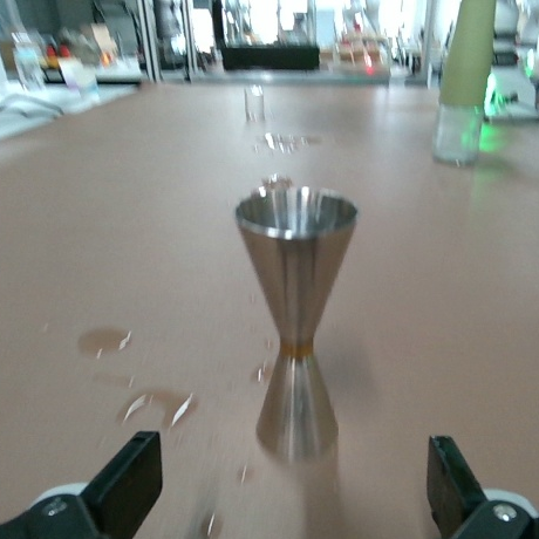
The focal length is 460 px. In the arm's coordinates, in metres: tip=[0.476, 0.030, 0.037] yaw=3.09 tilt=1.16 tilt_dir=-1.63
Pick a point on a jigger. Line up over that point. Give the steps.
Jigger: pixel (295, 316)
Going straight down, the gripper lands at: (298, 526)
Gap right in the image ≈ 0.000 m
Gap up in the image ≈ 0.041 m
Image right, in the arm's axes = (cos(yaw), sin(yaw)) = (cos(3.09), sin(3.09)) = (-0.999, 0.052)
Image up, in the arm's axes = (-sin(yaw), cos(yaw)) = (-0.052, -0.999)
Move = gap right × image right + gap up × image up = 0.000 × (-0.999, 0.052) + 0.041 × (-0.052, -0.999) = (-0.002, -0.041) m
Target = tip + move = (0.476, 0.030) + (-0.002, -0.041) = (0.474, -0.011) m
Length of the move = √((-0.002)² + (-0.041)²) = 0.041 m
Lined up before moving (within 0.02 m)? 0.041 ≥ 0.02, so no
